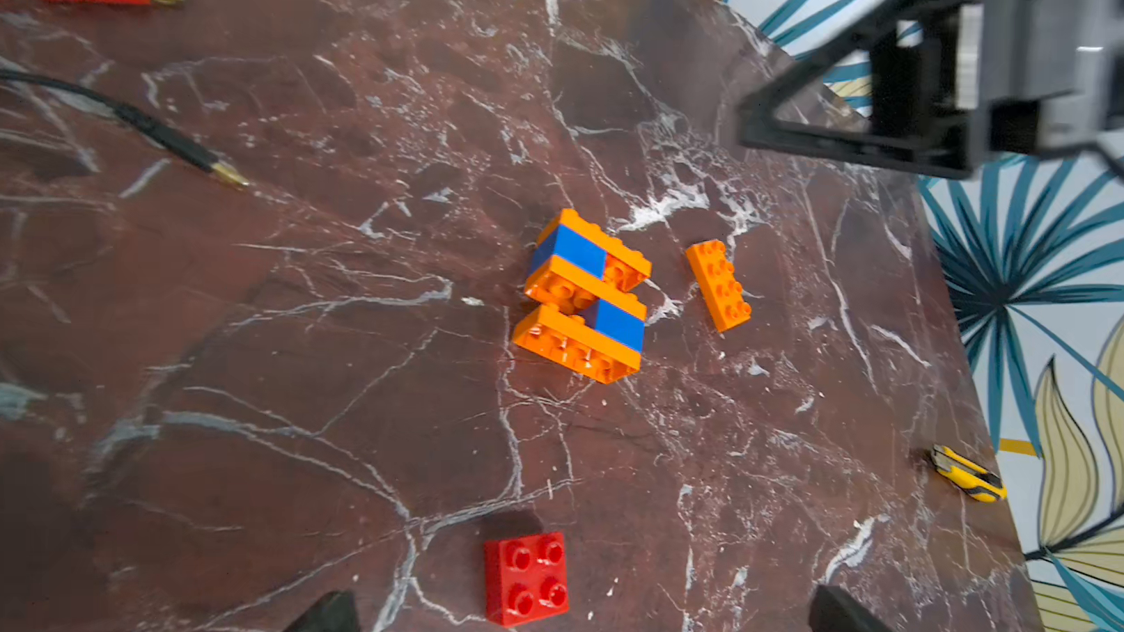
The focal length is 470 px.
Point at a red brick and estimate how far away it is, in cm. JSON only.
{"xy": [527, 580], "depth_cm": 20.2}
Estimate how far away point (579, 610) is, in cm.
23.1
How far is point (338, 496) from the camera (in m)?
0.19
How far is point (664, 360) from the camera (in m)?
0.31
